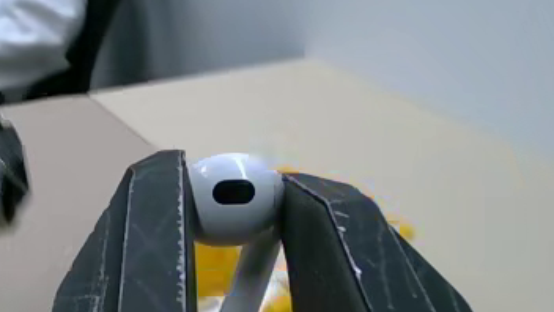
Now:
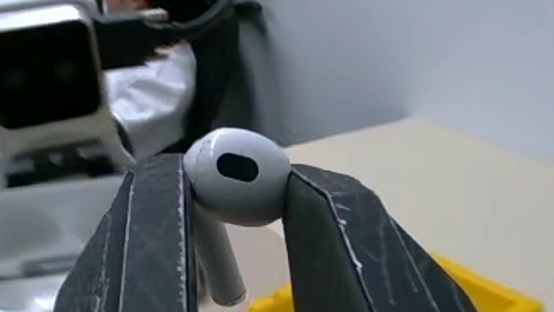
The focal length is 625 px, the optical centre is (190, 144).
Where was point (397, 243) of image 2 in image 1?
on the gripper
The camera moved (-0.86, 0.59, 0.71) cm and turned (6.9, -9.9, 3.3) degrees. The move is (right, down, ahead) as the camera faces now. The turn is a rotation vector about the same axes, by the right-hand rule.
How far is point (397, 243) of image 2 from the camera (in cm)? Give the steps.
Match in image 1: it moves with the camera, so can't triangulate
Depth by eye ≈ 7.2 cm
